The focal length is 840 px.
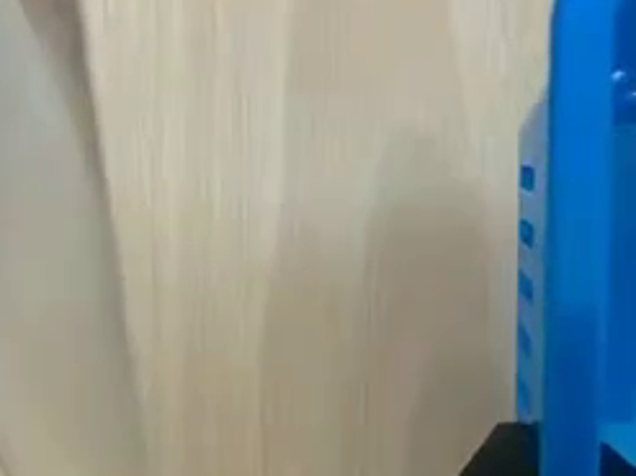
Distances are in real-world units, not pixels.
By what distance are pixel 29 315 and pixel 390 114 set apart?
99 mm

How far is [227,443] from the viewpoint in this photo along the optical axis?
0.17 metres

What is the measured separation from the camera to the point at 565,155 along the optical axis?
2.63 inches

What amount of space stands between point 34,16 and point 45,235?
53 millimetres

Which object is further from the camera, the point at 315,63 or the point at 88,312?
the point at 88,312

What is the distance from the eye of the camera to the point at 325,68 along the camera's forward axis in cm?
17.8

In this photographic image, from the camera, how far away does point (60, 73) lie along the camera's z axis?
216mm

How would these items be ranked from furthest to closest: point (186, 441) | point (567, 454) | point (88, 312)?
1. point (88, 312)
2. point (186, 441)
3. point (567, 454)

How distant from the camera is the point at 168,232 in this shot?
170mm

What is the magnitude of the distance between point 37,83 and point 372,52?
85 millimetres

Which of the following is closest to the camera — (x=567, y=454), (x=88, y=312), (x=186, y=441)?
(x=567, y=454)

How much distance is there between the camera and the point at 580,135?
6.7 cm

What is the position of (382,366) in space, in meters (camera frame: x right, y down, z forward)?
(0.014, 0.027, 0.172)

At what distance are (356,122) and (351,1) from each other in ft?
0.09

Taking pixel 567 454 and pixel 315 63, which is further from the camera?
pixel 315 63

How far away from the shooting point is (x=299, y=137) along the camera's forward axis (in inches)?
6.91

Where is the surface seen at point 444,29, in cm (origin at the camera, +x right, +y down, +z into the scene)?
(2.8, -4.5, 18.3)

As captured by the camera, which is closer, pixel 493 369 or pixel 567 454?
pixel 567 454

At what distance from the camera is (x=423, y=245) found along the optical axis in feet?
0.58

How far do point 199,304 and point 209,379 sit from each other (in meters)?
0.01

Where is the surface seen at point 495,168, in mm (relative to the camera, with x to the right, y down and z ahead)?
(39, -15, 181)

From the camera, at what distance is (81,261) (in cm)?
21.1
